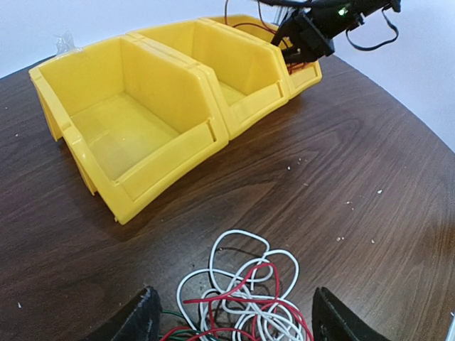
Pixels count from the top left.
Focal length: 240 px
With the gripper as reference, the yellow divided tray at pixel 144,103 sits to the left.
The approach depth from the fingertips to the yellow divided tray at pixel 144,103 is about 20.5 cm.
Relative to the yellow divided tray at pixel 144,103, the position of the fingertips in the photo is lower.
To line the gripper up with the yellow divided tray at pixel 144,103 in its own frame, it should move 10.6 cm to the left and 6.0 cm up.
